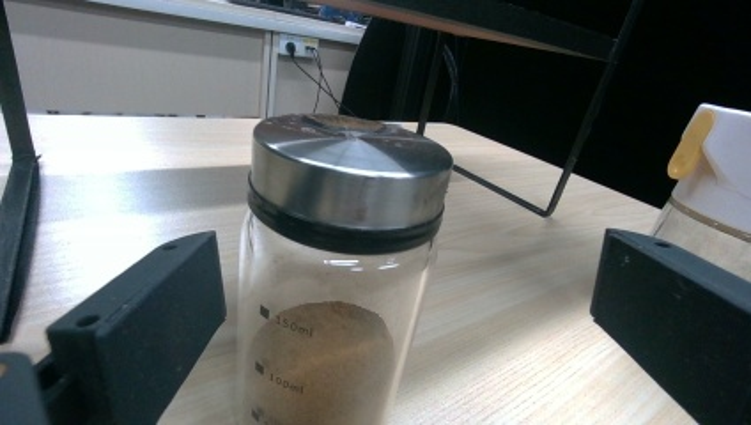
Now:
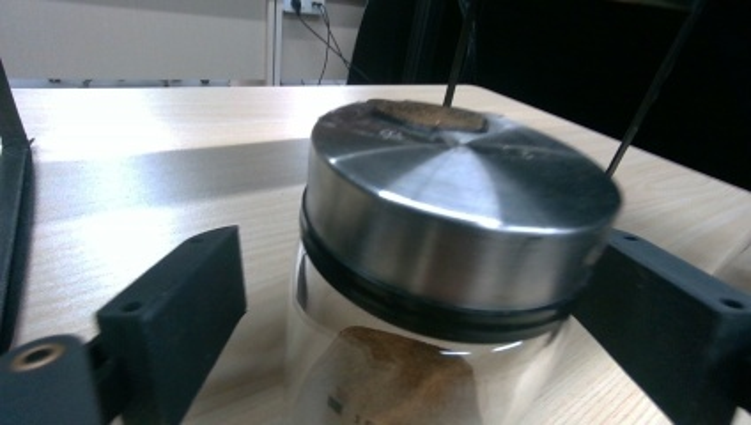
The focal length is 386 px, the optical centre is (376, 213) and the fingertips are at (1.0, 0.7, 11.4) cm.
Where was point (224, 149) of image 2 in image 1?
[210, 169]
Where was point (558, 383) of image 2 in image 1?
[481, 357]
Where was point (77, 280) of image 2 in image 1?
[74, 268]
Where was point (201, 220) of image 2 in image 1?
[185, 225]
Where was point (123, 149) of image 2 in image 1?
[117, 166]
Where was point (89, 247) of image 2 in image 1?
[86, 242]
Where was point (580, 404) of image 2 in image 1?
[496, 374]
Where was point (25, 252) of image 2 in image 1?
[30, 244]
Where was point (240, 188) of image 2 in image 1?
[222, 201]
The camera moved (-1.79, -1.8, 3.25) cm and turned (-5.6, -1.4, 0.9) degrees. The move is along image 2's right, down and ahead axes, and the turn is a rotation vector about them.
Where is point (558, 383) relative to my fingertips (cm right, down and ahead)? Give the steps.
Same point in image 1: (481, 357)
Lens distortion: small
Corrected for the turn = (481, 357) rotated by (5.6, 1.4, -0.9) degrees = (490, 315)
Parallax in x = 490 - 558 = -68 px
Pixels from centre = 490 - 376 = 114 px
Depth = (focal length · move right - pixels from centre · move ahead) / parallax = (386 · (-1.79) - 114 · 3.25) / (-68) = (-690.94 - 370.5) / (-68) = -1061.44 / (-68) = 15.6 cm
Right of the camera = (x - centre x) · depth / focal length = (558 - 376) · 15.6 / 386 = 7.4 cm
Down from the camera = (y - centre y) · depth / focal length = (383 - 213) · 15.6 / 386 = 6.9 cm
Offset = (right, down, depth) - fingertips = (7.4, 6.9, 15.6) - (1.0, 0.7, 11.4) = (6.4, 6.2, 4.2) cm
Would the fingertips close on that exact spot? no
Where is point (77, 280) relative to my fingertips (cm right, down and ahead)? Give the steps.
Same point in image 1: (74, 268)
Lens distortion: small
Corrected for the turn = (74, 268) rotated by (5.6, 1.4, -0.9) degrees = (92, 234)
Parallax in y = 234 - 280 = -46 px
Pixels from centre = 234 - 213 = 21 px
Depth = (focal length · move down - pixels from centre · move ahead) / parallax = (386 · (-1.8) - 21 · 3.25) / (-46) = (-694.8 - 68.25) / (-46) = -763.05 / (-46) = 16.6 cm
Right of the camera = (x - centre x) · depth / focal length = (77 - 376) · 16.6 / 386 = -12.9 cm
Down from the camera = (y - centre y) · depth / focal length = (280 - 213) · 16.6 / 386 = 2.9 cm
Offset = (right, down, depth) - fingertips = (-12.9, 2.9, 16.6) - (1.0, 0.7, 11.4) = (-13.9, 2.2, 5.2) cm
Would the fingertips close on that exact spot? no
